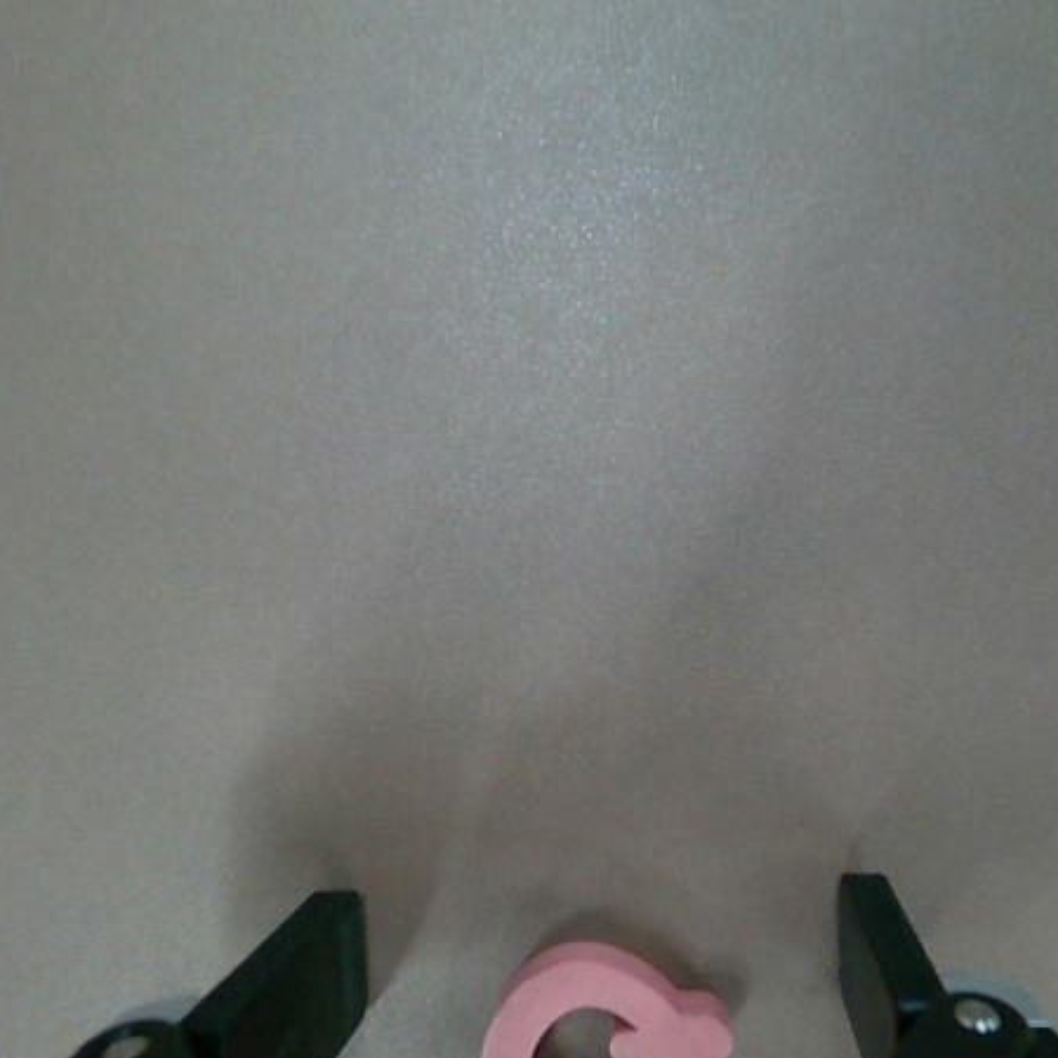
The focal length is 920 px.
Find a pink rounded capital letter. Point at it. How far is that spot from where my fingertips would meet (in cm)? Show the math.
Where the fingertips would meet: pixel (598, 901), depth ≈ 16.4 cm
Pink rounded capital letter: pixel (670, 1035), depth ≈ 13.9 cm
Forward = object depth - fingertip depth = 13.9 - 16.4 = -2.5 cm
Right of the fingertips ≈ 1.3 cm
Down from the fingertips ≈ 1.2 cm
Total distance = sqrt(forward^2 + right^2 + down^2) = sqrt((-2.5)^2 + 1.3^2 + 1.2^2) = 3.1 cm
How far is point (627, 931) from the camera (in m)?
0.15
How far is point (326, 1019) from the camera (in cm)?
13.5
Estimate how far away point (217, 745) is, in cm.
14.8
